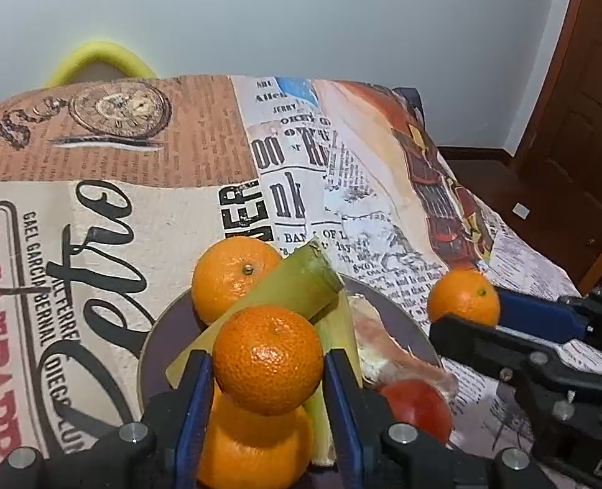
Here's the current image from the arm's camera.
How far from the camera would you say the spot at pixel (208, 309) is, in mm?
226 mm
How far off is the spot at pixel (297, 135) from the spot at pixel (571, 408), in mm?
397 mm
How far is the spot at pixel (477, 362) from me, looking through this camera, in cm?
12.2 cm
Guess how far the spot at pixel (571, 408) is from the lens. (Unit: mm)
82 mm
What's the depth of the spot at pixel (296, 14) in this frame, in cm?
112.1 cm
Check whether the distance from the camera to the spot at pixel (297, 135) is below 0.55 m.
Yes
